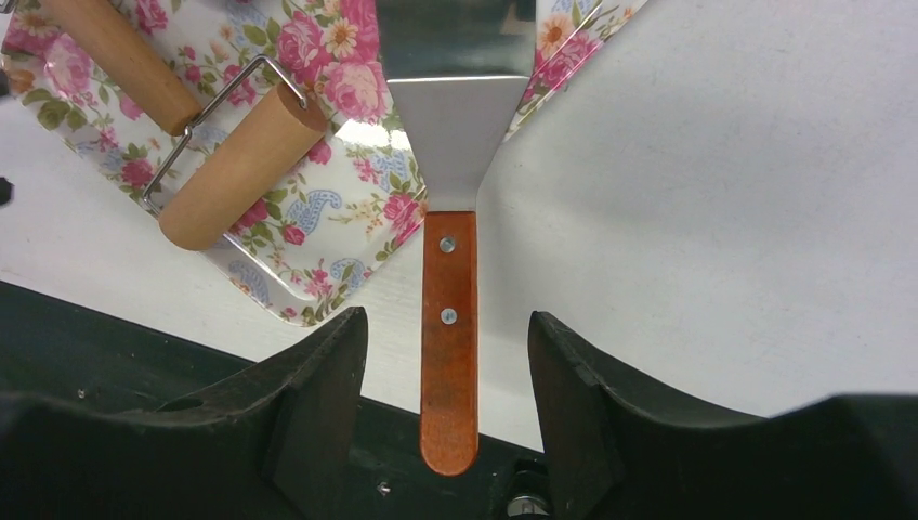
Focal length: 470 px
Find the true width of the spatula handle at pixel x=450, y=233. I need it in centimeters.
About 2.4 cm.
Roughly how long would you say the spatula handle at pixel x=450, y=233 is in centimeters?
About 11.6 cm.
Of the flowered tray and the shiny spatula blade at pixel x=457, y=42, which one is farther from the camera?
The flowered tray.
